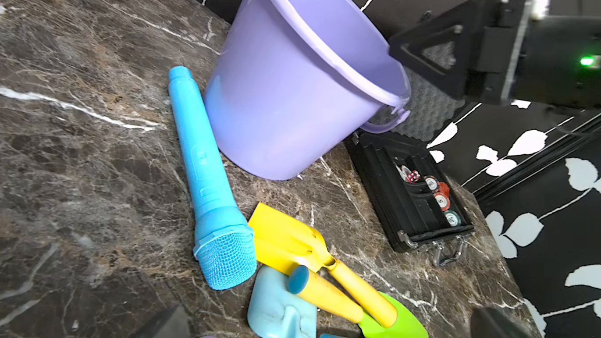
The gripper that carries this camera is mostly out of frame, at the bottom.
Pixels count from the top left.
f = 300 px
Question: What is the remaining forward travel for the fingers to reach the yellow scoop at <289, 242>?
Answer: Estimated 16.6 centimetres.

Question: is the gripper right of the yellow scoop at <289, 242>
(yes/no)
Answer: Yes

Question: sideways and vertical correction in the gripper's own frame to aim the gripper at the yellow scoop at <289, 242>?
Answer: Go 3.8 centimetres left and 12.2 centimetres down.

